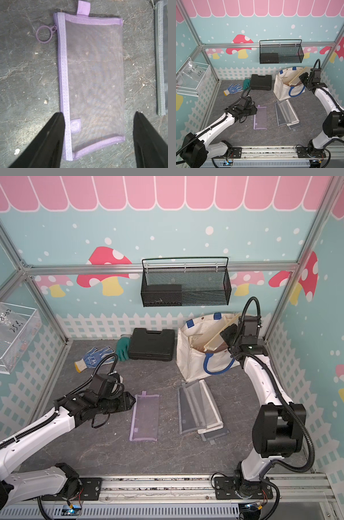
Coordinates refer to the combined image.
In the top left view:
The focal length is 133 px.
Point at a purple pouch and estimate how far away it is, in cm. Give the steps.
Pixel: (90, 73)
Endpoints: (86, 1), (96, 150)
Apparent size = √((96 - 86)² + (150 - 1)²) = 149 px
Real size ≈ 23.7 cm
Depth = focal length × real size / apparent size = 133 × 23.7 / 149 = 21.2 cm
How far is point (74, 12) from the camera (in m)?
0.21
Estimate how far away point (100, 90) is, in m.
0.24
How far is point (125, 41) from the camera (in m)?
0.25
